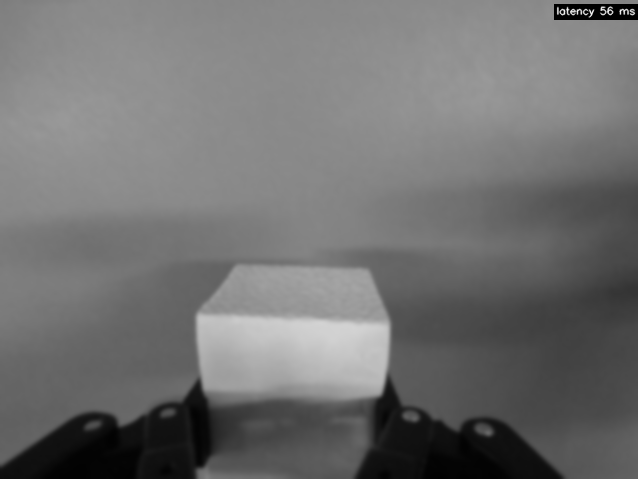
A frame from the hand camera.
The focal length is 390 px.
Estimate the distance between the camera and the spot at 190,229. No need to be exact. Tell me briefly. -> 25 cm or so.
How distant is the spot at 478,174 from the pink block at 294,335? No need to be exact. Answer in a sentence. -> My estimate is 18 cm.
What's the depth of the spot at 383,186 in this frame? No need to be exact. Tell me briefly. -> Approximately 25 cm.
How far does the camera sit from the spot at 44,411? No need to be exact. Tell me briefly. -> Somewhere near 28 cm.
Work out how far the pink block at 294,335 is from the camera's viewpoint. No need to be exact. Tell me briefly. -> Somewhere near 12 cm.
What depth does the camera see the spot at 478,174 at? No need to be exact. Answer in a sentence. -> The camera is 24 cm from the spot at 478,174.
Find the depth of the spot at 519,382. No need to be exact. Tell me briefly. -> Looks like 28 cm.
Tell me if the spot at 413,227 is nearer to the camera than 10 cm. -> No
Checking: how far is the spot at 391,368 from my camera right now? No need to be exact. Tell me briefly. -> Around 27 cm.
